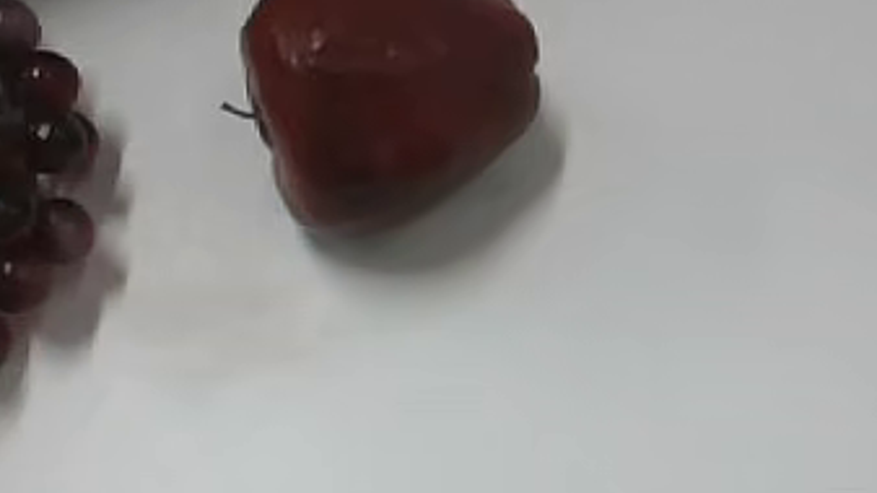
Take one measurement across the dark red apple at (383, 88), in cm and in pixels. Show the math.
Actual size ~ 7.8 cm
Endpoints: (260, 128), (534, 40)
Size in the image = sqrt((534 - 260)**2 + (128 - 40)**2) = 288 px
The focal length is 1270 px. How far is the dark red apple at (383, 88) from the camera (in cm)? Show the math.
Depth = focal length * actual size / size in the image = 1270 * 7.8 / 288 = 34.4 cm
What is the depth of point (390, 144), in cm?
32.6
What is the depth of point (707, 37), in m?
0.40
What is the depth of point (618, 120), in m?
0.39
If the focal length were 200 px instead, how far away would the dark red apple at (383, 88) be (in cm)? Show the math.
Depth = focal length * actual size / size in the image = 200 * 7.8 / 288 = 5.4 cm
